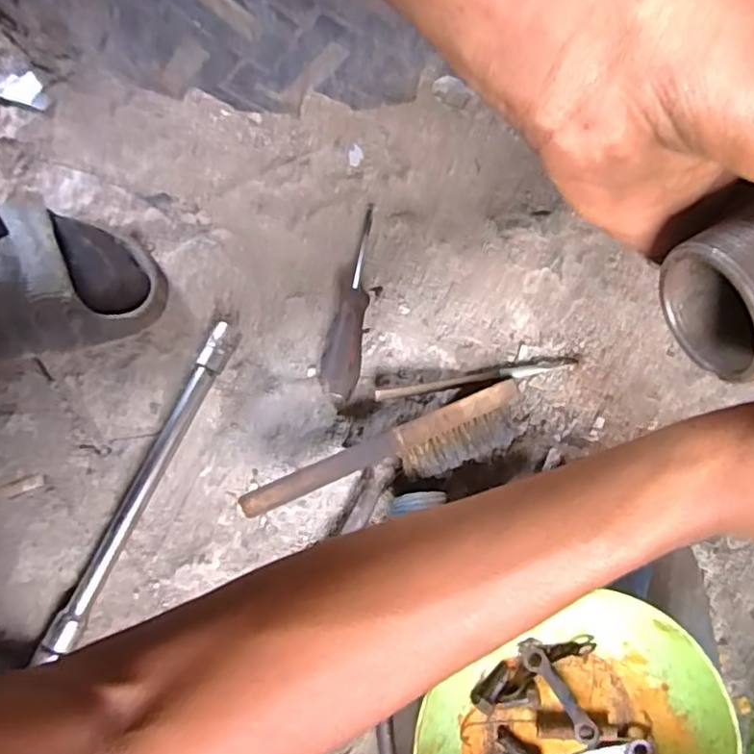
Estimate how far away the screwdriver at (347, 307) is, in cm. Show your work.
Opposite edges: (369, 203), (343, 407)
True size across the line of sight ≈ 18.0 cm
Size in pixels = √((369 − 343)² + (407 − 203)²) = 206 px
Focal length ≈ 640 px
Depth = focal length × true size ÷ size in pixels = 640 × 18.0 ÷ 206 = 55.9 cm
